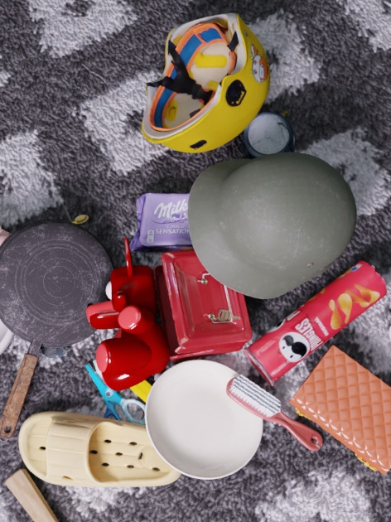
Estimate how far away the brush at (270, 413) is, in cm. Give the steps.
Edge pixels: (228, 381), (322, 444)
Actual size across the line of sight ≈ 17.0 cm
Size in the image = √((322 − 228)² + (444 − 381)²) = 113 px
Focal length ≈ 760 px
Depth = focal length × actual size ÷ size in the image = 760 × 17.0 ÷ 113 = 114.3 cm
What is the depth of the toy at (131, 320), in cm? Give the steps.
Edge pixels: (124, 238), (154, 374)
Actual size across the line of sight ≈ 20.9 cm
Size in the image = √((154 − 124)² + (374 − 238)²) = 139 px
Depth = focal length × actual size ÷ size in the image = 760 × 20.9 ÷ 139 = 114.3 cm
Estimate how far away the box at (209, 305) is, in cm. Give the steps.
Edge pixels: (191, 250), (208, 355)
Actual size across the line of sight ≈ 16.6 cm
Size in the image = √((208 − 191)² + (355 − 250)²) = 106 px
Depth = focal length × actual size ÷ size in the image = 760 × 16.6 ÷ 106 = 119.0 cm
